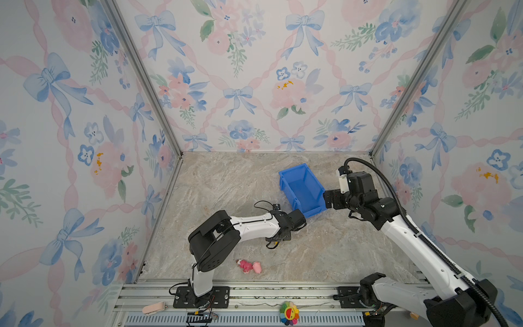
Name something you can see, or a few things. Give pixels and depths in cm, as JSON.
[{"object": "aluminium frame rail", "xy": [319, 299], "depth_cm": 76.8}, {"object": "blue plastic bin", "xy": [298, 184], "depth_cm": 107.5}, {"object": "pink plush toy", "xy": [246, 266], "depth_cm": 79.3}]
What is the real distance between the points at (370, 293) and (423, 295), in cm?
19.8
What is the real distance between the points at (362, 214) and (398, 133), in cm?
70.6
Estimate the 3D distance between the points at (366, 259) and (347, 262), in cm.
8.2
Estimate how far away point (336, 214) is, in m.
0.97
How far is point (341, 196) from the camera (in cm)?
69.8
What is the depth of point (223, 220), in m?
0.51
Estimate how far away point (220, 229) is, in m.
0.53
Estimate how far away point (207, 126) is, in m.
1.12
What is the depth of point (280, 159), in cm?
119.9
